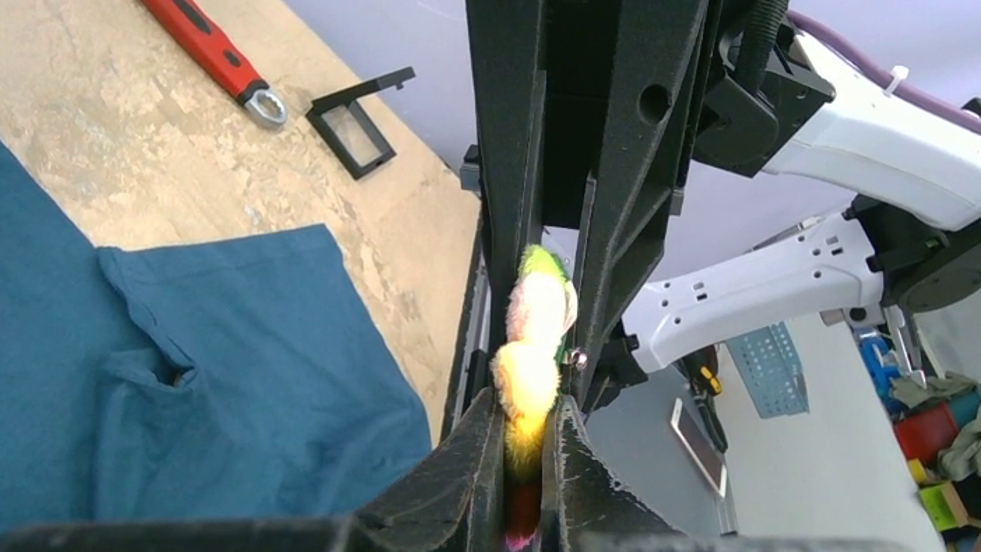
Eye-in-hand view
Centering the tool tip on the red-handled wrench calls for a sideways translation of 25.8 cm left.
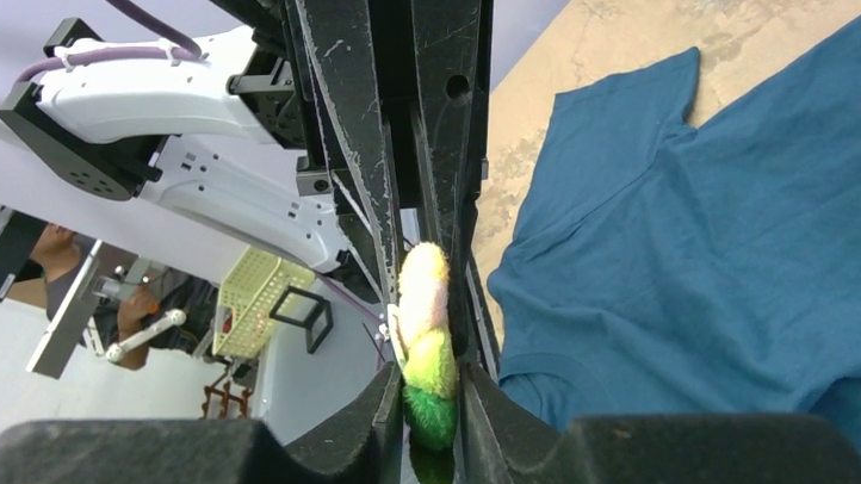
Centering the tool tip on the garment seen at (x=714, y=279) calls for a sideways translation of 19.2 cm right.
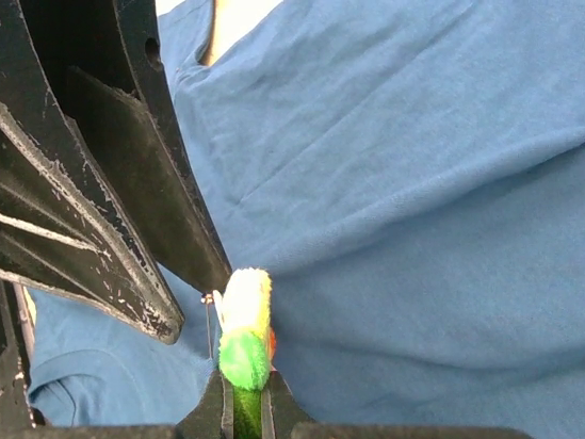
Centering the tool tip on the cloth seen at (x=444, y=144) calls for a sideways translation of 9.5 cm right.
